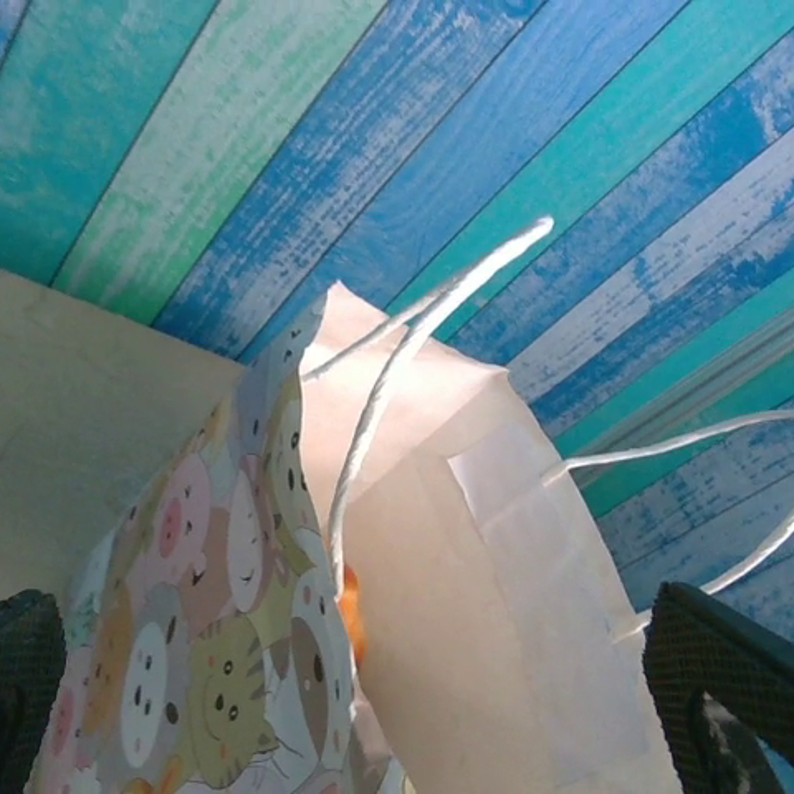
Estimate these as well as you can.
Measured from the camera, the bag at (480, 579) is 30.1 centimeters away.
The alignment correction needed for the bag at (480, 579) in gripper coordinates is 5.9 centimeters right and 13.9 centimeters down.
